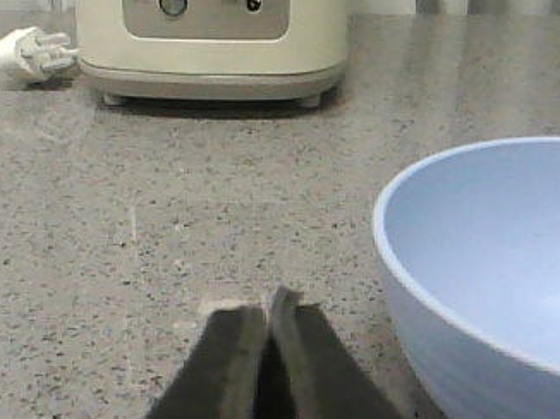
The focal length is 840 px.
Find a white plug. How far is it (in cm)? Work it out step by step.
Pixel: (31, 55)
Endpoints: (36, 28), (36, 81)
Apparent size = 81 − 28 = 53 px
True size ≈ 3.2 cm
Depth = focal length × true size / apparent size = 840 × 3.2 / 53 = 50.7 cm
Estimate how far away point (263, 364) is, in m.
0.107
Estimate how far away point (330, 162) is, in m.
0.402
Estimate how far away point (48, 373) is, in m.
0.253
